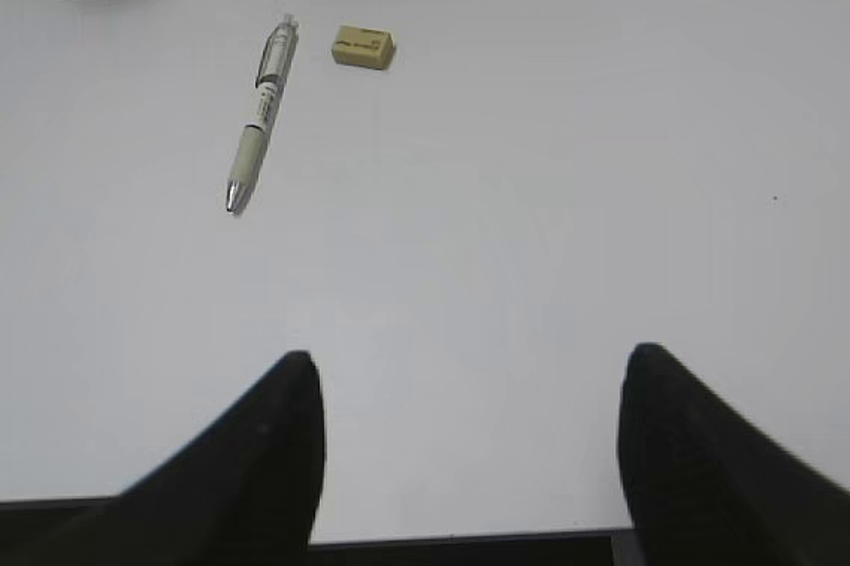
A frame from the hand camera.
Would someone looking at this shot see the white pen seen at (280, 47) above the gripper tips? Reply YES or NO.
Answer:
YES.
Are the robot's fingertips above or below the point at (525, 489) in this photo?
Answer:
In the photo, the robot's fingertips are above the point at (525, 489).
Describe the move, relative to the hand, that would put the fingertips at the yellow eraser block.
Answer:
The fingertips need to go 6 cm to the left, 0 cm up and 34 cm forward.
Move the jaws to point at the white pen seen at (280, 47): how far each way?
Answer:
The move is 11 cm to the left and 0 cm up.
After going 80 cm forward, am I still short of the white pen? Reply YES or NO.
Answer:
NO.
